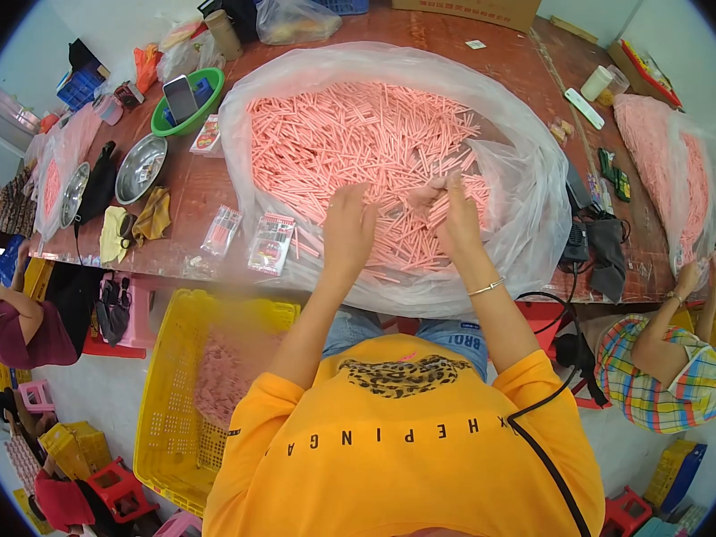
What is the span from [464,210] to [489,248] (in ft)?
0.383

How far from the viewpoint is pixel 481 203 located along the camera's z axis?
0.463 meters

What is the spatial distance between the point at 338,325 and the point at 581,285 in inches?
21.18

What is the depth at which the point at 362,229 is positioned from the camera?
374mm

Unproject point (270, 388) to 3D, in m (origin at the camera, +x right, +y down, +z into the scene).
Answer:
(-0.119, 0.161, 0.332)

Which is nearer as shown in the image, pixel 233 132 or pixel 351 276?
pixel 351 276

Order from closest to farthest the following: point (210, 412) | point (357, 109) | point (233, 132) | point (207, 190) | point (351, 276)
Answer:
1. point (351, 276)
2. point (233, 132)
3. point (357, 109)
4. point (207, 190)
5. point (210, 412)

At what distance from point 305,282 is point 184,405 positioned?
62.4cm

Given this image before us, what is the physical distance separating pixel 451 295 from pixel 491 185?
0.225 m

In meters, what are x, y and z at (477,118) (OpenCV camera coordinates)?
(0.262, -0.335, 0.502)

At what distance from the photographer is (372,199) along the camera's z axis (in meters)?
0.477

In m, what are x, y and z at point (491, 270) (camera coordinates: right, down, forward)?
(0.184, 0.002, 0.347)

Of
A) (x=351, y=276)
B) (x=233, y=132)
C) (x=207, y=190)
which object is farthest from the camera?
(x=207, y=190)

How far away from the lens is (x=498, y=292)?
347 mm

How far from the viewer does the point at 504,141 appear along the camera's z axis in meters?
0.493

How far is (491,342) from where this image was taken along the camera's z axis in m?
0.359

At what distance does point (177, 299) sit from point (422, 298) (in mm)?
657

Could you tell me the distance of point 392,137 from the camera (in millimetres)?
481

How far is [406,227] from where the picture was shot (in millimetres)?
466

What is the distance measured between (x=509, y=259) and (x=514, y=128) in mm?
234

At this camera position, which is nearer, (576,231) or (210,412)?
(576,231)

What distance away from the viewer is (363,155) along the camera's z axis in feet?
1.608

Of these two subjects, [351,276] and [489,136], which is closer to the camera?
[351,276]
